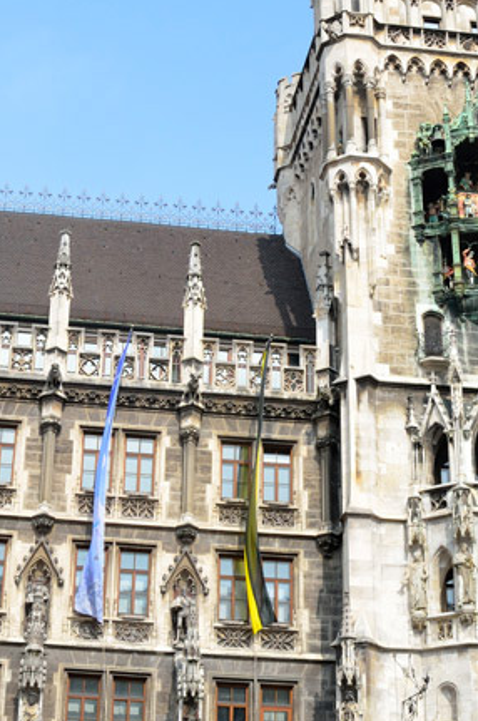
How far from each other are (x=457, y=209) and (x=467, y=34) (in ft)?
18.7

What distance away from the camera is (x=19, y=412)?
30.9 metres

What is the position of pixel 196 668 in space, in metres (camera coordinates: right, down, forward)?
(-0.92, 6.47, 28.38)

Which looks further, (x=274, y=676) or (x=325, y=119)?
(x=325, y=119)

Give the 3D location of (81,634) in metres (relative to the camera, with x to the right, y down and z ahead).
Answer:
(-3.46, 5.98, 29.21)

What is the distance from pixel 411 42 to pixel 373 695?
55.4 feet

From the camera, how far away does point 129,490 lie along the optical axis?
101 feet

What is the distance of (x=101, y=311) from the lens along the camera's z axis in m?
33.6

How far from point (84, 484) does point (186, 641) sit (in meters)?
4.47

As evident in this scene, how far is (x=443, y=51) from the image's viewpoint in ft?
116

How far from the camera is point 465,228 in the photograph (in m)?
32.4

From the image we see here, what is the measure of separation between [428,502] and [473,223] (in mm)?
7024

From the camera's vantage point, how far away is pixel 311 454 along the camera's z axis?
105ft

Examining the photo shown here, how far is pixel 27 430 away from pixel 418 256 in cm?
1043

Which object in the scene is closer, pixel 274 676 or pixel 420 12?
pixel 274 676

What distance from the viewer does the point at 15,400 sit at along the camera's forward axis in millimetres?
30965

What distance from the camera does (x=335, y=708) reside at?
29294 millimetres

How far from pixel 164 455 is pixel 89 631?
14.4 feet

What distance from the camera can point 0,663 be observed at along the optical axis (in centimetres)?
2859

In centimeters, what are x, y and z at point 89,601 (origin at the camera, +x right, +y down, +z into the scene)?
(-313, 501, 2788)
